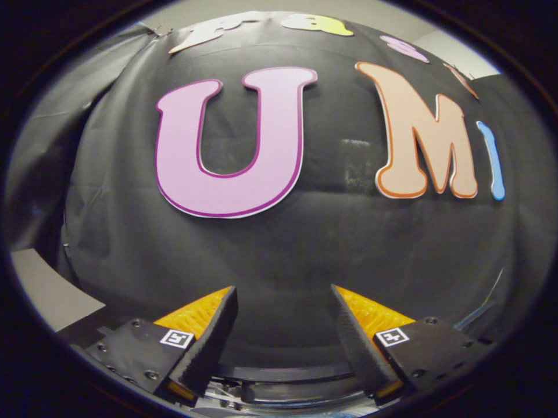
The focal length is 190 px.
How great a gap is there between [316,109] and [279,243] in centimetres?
23.6

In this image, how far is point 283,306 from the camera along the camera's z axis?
27.8 centimetres

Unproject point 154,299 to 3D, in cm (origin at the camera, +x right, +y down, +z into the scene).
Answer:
(-26.5, 21.3, 29.2)

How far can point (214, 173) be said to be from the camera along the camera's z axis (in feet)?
0.861

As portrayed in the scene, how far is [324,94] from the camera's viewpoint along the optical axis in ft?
0.798

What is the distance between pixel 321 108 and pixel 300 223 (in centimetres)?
20.0

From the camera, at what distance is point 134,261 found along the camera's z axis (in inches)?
11.21

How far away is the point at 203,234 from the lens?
0.273 m

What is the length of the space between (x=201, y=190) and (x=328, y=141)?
0.648 feet

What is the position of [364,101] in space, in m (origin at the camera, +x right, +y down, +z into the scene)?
(0.136, -0.203, 0.240)

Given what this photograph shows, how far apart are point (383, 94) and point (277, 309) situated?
0.449 meters

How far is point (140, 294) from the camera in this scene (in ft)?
0.958

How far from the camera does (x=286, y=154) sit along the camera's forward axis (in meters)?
0.244

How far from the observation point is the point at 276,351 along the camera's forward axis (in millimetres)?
290
